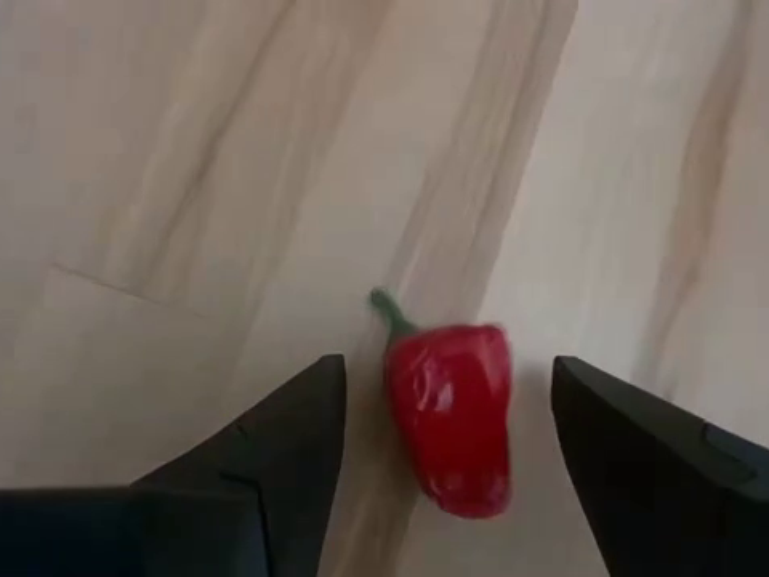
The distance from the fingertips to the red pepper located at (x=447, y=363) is 1.3 centimetres.
